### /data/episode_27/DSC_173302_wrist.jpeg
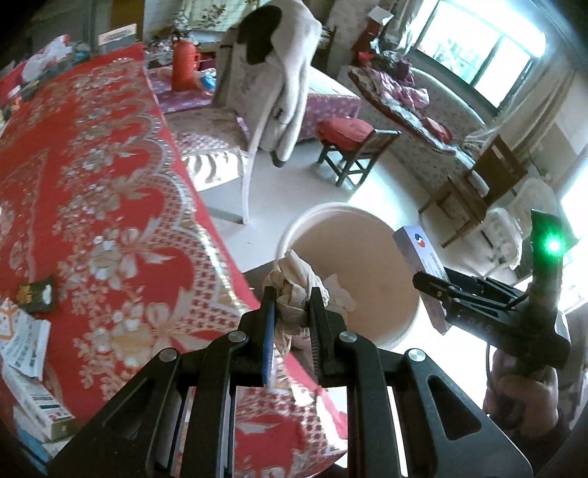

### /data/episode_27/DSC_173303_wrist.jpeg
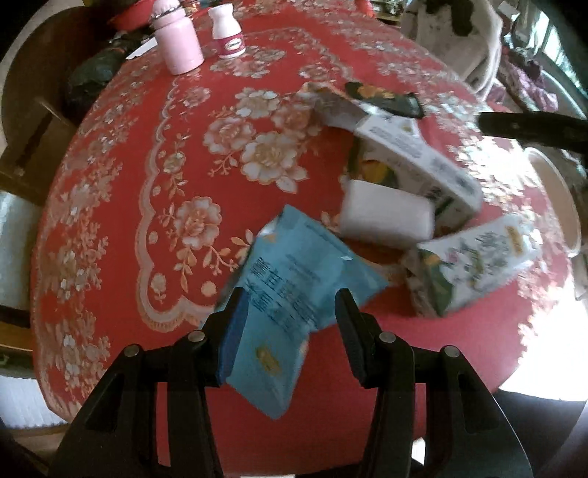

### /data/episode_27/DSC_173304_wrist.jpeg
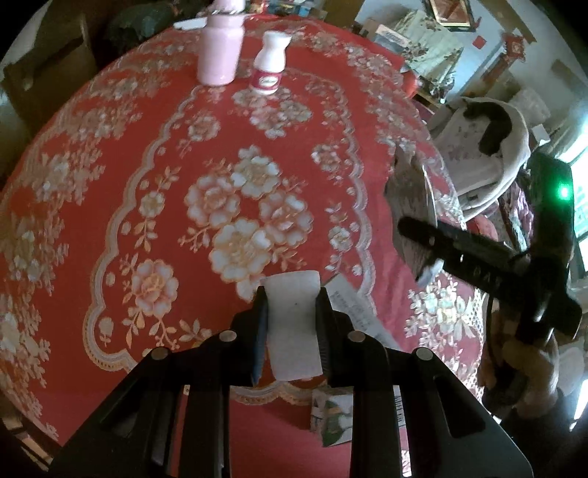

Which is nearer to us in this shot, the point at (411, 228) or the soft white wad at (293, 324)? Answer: the soft white wad at (293, 324)
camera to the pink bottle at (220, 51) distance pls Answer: 240mm
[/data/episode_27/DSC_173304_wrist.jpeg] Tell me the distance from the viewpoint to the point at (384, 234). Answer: 261mm
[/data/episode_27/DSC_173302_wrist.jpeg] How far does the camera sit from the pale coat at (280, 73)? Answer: 492mm
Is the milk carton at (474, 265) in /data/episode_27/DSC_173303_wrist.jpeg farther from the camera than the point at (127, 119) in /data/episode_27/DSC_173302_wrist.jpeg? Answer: no
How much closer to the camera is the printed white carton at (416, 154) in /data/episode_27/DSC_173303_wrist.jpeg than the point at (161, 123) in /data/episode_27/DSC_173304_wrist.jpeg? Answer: 110mm
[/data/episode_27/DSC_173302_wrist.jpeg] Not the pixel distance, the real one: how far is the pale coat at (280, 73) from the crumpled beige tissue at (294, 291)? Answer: 608mm
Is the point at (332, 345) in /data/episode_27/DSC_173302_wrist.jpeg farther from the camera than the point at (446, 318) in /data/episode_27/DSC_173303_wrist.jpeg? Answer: no
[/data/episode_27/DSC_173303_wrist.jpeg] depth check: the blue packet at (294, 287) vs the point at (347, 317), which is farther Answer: the blue packet at (294, 287)
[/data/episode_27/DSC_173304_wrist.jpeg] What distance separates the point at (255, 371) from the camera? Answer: 67mm
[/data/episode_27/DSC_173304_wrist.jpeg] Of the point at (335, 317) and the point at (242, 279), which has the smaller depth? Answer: the point at (335, 317)
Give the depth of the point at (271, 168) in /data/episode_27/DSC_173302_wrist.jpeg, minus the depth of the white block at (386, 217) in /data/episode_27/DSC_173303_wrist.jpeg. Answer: 1277mm
